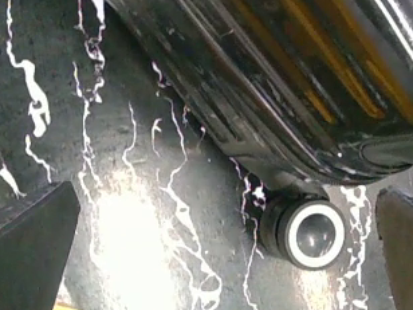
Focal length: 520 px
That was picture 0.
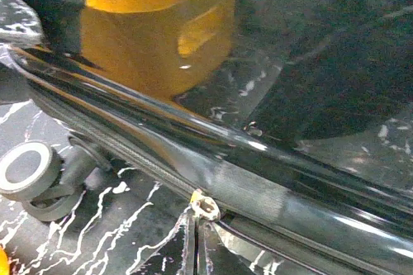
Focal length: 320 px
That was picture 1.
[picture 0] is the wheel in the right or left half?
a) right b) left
a) right

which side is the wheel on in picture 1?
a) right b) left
b) left

